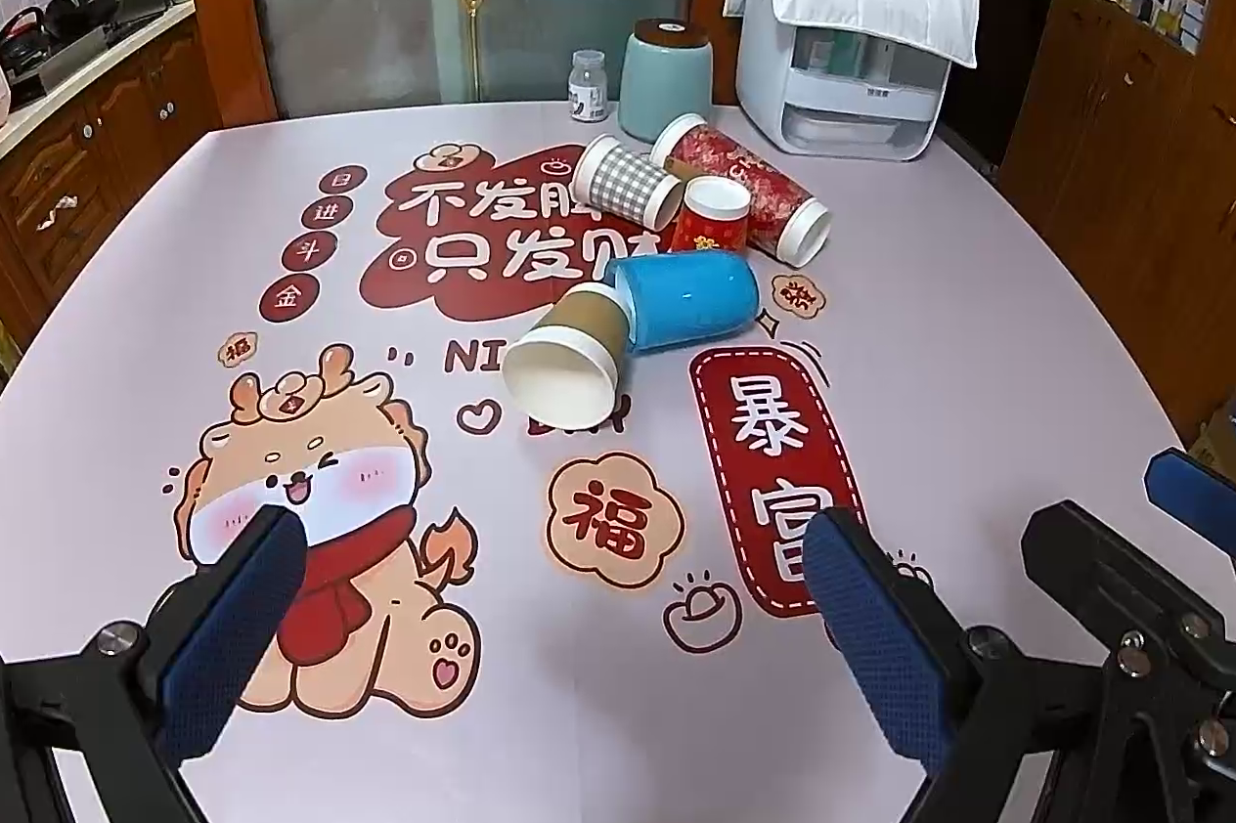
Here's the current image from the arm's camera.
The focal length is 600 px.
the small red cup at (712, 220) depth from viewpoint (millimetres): 456
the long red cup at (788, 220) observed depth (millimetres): 484
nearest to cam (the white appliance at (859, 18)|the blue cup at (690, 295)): blue cup
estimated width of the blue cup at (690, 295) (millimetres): 64
